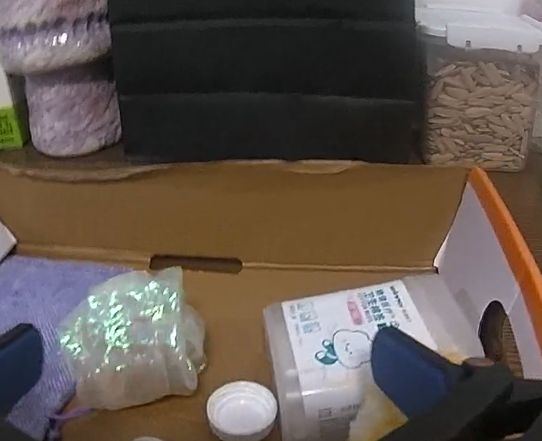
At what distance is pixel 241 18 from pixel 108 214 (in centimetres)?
19.3

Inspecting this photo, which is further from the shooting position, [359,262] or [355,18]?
[355,18]

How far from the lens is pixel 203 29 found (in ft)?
1.292

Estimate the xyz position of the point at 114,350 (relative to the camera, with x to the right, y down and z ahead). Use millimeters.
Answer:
(-65, 55, 203)

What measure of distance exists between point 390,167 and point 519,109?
0.630ft

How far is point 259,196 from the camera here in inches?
11.37

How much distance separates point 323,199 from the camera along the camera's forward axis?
11.21 inches

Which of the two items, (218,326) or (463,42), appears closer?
(218,326)

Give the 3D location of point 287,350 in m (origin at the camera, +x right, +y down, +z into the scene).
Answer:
(0.007, 0.052, 0.199)

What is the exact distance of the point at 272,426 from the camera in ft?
0.684

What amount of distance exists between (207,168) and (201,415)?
5.32 inches

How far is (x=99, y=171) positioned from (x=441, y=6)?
0.361m

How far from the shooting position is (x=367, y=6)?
0.357m

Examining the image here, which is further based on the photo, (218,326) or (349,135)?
(349,135)

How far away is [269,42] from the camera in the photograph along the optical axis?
15.37 inches

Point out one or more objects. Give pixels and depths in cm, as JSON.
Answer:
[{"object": "iridescent plastic bag", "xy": [133, 335], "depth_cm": 20.7}, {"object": "white cap", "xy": [242, 411], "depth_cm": 20.8}, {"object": "wipes tub", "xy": [351, 331], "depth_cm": 20.3}, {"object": "seed jar", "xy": [481, 99], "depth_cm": 38.3}, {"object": "orange-rimmed cardboard box", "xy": [529, 263], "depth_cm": 18.8}]

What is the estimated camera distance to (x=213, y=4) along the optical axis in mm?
383

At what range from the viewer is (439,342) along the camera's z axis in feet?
0.630
